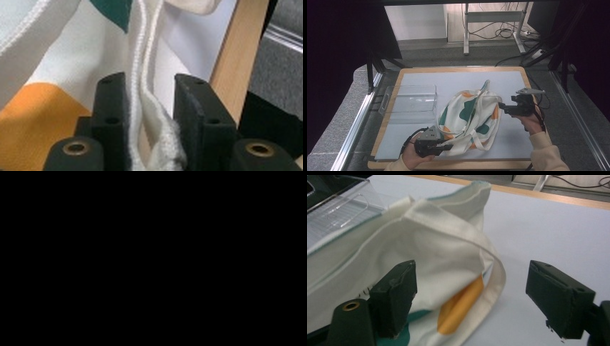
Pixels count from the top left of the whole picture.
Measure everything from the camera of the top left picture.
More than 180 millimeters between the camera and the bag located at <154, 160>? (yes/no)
No
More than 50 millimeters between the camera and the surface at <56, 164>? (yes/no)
Yes
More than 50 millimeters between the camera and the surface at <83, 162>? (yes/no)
Yes
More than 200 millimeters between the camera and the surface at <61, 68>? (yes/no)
No
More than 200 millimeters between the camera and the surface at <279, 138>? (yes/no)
Yes
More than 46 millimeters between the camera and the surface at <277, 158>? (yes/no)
Yes
